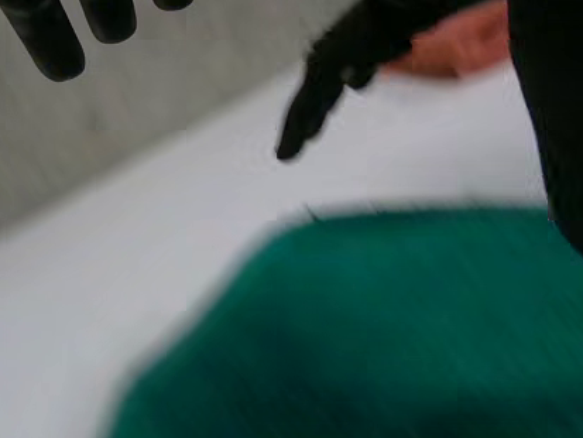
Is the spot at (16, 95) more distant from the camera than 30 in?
No.

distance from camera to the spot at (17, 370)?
14.5 in.

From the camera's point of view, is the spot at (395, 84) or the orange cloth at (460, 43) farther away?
The spot at (395, 84).

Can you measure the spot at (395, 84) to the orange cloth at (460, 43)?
4.1 in.

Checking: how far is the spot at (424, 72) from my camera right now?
23.6 in.

